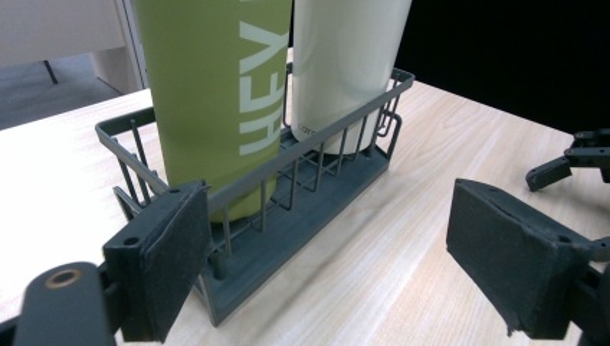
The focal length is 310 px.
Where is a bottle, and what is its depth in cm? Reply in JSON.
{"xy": [348, 30], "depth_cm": 20.2}
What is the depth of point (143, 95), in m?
0.420
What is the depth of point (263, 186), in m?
0.172
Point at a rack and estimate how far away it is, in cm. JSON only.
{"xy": [268, 241], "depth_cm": 22.5}
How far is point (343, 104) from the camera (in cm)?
23.4
